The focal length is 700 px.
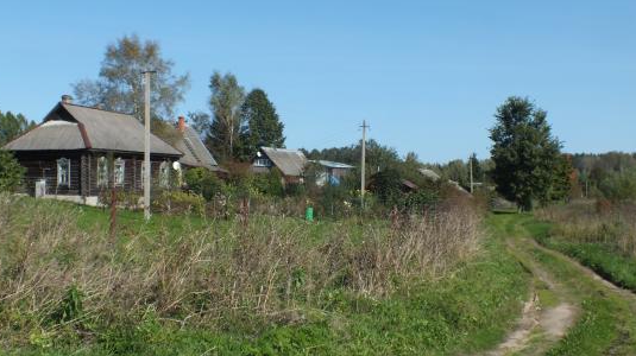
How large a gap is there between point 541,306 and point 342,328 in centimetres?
709

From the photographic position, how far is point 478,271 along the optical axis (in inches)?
632

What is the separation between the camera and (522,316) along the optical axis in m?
13.6

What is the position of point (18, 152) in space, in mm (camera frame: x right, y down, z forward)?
(-16679, -1423, 38842)

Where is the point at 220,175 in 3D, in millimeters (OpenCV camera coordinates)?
(-7841, -239, 56048)

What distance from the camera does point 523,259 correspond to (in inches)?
929

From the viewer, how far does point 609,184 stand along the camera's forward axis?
55.2 metres

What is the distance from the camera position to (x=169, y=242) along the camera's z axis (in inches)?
387

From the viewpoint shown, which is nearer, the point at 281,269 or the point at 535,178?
the point at 281,269

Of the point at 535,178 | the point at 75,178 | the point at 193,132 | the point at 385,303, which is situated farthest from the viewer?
the point at 193,132

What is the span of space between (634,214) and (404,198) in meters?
9.46

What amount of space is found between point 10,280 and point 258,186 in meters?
30.1

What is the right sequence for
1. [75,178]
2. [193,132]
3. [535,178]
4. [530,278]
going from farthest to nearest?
[193,132] > [535,178] > [75,178] > [530,278]

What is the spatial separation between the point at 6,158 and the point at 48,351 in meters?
23.0

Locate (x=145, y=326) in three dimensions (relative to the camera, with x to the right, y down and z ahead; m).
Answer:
(-1.97, 1.71, 8.00)

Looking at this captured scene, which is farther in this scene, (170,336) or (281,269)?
(281,269)

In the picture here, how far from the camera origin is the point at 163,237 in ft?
31.7

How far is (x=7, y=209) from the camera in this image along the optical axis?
11.5m

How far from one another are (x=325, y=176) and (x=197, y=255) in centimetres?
3597

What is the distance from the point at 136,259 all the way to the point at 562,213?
113ft

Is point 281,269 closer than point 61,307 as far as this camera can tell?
No

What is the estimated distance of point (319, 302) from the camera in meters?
10.4

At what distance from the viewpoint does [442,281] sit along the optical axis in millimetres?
13744
